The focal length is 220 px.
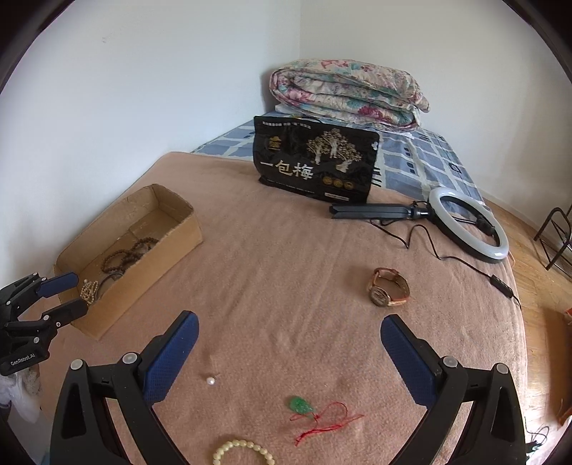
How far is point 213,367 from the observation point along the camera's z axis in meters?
0.21

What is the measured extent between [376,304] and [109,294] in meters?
0.35

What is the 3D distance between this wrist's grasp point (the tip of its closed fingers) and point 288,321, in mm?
139

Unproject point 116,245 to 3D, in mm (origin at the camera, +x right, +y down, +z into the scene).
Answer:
(-327, -5, 327)

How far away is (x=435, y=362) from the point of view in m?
0.06

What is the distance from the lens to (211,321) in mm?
254

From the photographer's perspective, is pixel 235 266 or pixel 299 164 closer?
pixel 235 266

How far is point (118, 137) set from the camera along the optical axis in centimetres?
38.5

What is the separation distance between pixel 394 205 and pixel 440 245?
12.1cm

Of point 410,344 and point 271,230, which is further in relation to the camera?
point 271,230

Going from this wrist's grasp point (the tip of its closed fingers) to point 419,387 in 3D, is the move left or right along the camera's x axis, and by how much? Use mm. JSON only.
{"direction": "right", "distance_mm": 50}

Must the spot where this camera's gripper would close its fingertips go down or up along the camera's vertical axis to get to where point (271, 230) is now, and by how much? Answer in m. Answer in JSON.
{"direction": "up", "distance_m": 0.065}

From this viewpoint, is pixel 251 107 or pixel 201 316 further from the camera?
pixel 251 107

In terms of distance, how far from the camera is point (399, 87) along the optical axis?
0.65 metres

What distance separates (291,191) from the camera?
0.45 meters

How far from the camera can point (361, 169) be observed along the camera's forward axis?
1.132 ft

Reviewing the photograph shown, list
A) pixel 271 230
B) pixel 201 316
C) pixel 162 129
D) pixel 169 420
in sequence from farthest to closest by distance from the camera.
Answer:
pixel 162 129 > pixel 271 230 > pixel 201 316 > pixel 169 420

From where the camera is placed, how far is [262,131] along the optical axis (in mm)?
381

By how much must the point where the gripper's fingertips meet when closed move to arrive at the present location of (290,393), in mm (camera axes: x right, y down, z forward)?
(2, 118, 68)

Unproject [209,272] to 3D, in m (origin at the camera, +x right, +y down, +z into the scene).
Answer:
(-0.114, 0.036, 0.304)

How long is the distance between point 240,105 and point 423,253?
90.0cm

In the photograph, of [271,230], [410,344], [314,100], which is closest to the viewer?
[410,344]

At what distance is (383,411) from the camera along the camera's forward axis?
176 millimetres

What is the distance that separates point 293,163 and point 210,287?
0.26 m

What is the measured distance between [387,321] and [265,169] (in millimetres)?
394

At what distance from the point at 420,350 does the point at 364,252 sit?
277 millimetres

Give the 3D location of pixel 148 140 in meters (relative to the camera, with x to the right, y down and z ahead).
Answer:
(-0.399, -0.308, 0.483)
